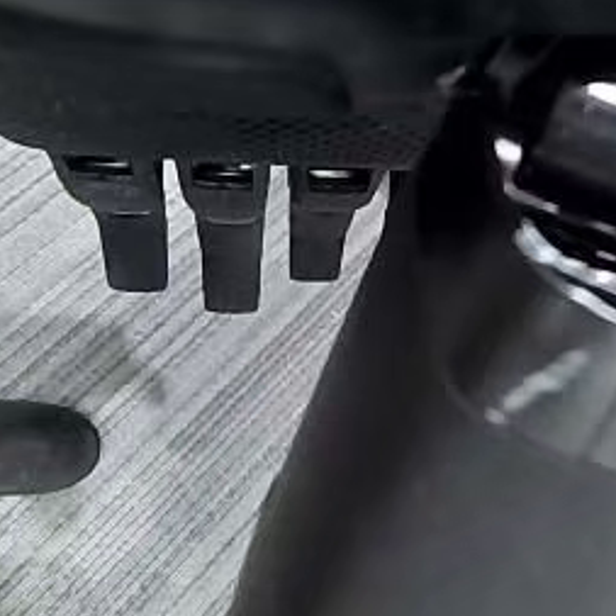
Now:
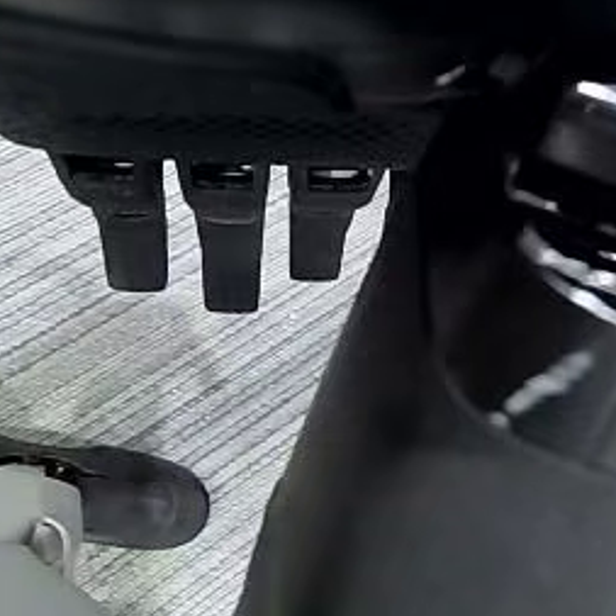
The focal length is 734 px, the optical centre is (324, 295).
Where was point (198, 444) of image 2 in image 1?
[74, 379]
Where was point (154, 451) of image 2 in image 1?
[30, 394]
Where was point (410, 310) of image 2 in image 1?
on the gripper
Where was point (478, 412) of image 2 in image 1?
on the gripper
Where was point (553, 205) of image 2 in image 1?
on the gripper
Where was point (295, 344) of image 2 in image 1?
hidden
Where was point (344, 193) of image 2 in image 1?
on the gripper
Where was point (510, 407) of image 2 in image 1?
on the gripper
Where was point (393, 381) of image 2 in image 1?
on the gripper
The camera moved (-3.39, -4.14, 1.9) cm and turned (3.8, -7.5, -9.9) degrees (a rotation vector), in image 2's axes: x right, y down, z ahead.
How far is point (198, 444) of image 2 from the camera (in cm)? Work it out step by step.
Same point in image 1: (74, 379)
Lens distortion: small
With the camera's turn undone = (74, 379) rotated by (-3.8, 7.5, 9.9) degrees = (161, 390)
Parallax in y = 390 - 444 = -54 px
Pixels from centre = 390 - 295 = 95 px
Depth = (focal length * move down - pixels from centre * move ahead) / parallax = (734 * (-4.14) - 95 * 1.9) / (-54) = (-3038.76 - 180.5) / (-54) = -3219.26 / (-54) = 59.6 cm
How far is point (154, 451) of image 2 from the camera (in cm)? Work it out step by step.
Same point in image 1: (30, 394)
Lens distortion: small
With the camera's turn undone = (30, 394) rotated by (-3.8, 7.5, 9.9) degrees = (118, 396)
Parallax in y = 396 - 451 = -55 px
Pixels from centre = 396 - 295 = 101 px
Depth = (focal length * move down - pixels from centre * move ahead) / parallax = (734 * (-4.14) - 101 * 1.9) / (-55) = (-3038.76 - 191.9) / (-55) = -3230.66 / (-55) = 58.7 cm
